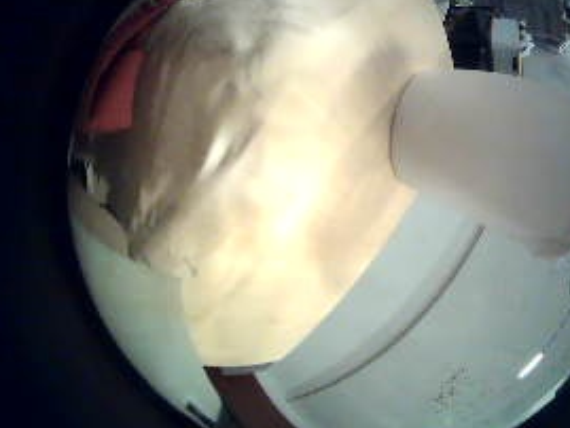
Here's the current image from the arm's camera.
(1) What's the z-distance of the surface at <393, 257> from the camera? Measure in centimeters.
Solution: It's about 57.3cm away.
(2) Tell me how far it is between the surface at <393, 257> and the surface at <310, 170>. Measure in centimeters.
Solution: Straight line: 65.9cm.
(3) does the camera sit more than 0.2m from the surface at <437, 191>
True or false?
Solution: false
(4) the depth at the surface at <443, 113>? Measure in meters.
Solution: 0.063m.
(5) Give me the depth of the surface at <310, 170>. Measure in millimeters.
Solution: About 124mm from the camera.
